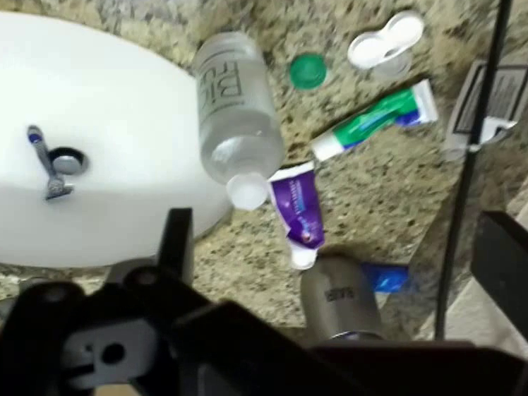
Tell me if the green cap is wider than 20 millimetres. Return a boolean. True
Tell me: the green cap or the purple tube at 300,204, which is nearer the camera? green cap
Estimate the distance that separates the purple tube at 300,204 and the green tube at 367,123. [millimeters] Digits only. 109
